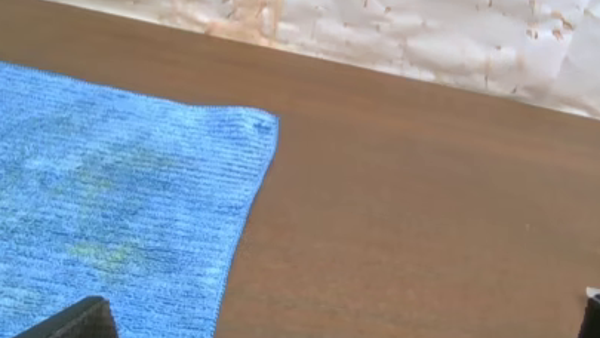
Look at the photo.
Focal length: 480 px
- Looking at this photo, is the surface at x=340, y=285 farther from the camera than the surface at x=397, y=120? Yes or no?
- No
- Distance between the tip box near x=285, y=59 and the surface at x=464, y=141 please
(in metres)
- I don't see a tip box.
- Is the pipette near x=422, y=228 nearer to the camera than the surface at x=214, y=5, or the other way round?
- I can't find the pipette in this picture.
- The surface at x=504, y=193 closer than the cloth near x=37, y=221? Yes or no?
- No
